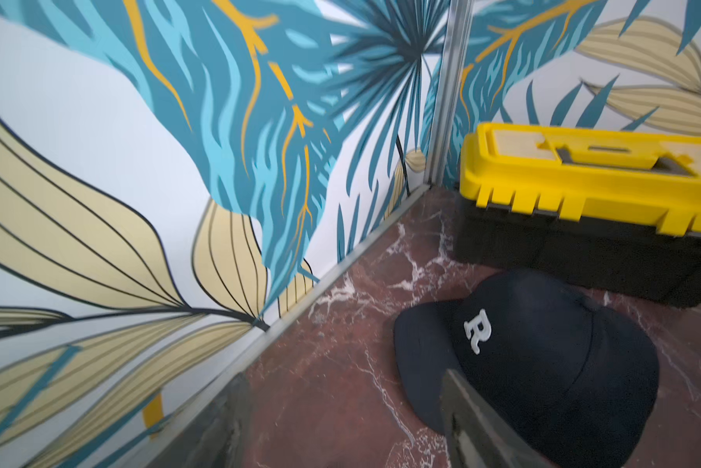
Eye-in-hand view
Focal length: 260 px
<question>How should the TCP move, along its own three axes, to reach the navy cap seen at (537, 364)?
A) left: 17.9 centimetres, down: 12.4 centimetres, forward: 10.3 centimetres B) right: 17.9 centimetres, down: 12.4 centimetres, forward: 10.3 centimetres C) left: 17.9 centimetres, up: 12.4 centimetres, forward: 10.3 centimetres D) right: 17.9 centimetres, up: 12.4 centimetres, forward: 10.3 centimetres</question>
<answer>B</answer>
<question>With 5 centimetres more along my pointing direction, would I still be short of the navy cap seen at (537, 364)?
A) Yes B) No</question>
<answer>A</answer>
